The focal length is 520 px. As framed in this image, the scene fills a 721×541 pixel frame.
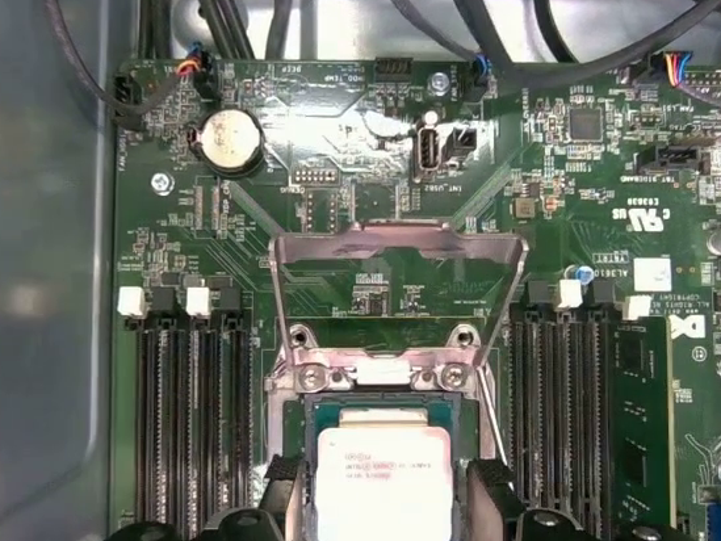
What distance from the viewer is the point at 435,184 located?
0.180m

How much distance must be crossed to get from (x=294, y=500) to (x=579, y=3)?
0.203 meters

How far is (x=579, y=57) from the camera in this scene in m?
0.199

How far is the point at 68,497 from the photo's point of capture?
0.494 feet

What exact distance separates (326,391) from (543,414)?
73 millimetres

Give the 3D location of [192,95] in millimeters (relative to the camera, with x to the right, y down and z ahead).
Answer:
(-58, -61, 180)

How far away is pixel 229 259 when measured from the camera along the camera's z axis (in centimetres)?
17.7

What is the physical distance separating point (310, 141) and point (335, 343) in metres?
0.070

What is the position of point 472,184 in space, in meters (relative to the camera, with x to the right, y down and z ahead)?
(0.039, -0.030, 0.181)

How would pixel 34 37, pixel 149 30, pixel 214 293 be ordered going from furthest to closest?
1. pixel 149 30
2. pixel 214 293
3. pixel 34 37

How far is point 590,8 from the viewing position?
20.1 cm

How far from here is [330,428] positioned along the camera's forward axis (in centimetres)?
16.7

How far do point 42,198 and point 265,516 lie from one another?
102mm

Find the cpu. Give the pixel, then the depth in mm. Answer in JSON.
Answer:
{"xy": [384, 487], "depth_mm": 165}

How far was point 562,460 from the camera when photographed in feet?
0.568

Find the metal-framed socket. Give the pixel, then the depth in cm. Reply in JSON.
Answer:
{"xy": [384, 374], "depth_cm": 17.0}

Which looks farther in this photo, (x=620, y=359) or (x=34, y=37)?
(x=620, y=359)

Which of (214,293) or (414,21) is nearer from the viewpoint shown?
(414,21)

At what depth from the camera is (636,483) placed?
0.519ft
